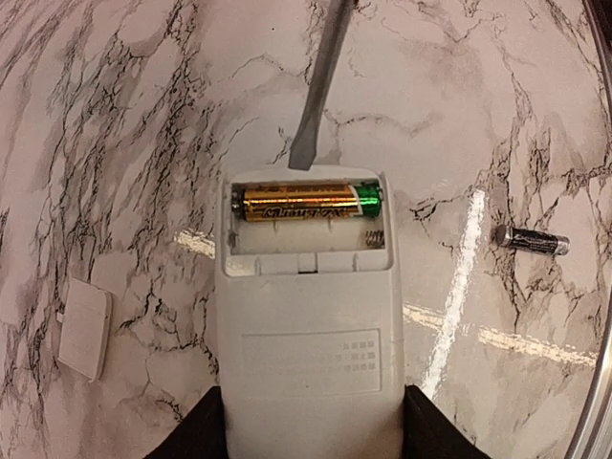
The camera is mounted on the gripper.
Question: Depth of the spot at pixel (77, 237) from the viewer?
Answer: 14.8 cm

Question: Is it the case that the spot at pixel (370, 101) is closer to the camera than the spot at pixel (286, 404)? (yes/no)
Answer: no

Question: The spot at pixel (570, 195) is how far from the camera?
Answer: 13.9 cm

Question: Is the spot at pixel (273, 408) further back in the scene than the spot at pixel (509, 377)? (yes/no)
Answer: no

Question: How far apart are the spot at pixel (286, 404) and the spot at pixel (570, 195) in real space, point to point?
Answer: 17.6 cm

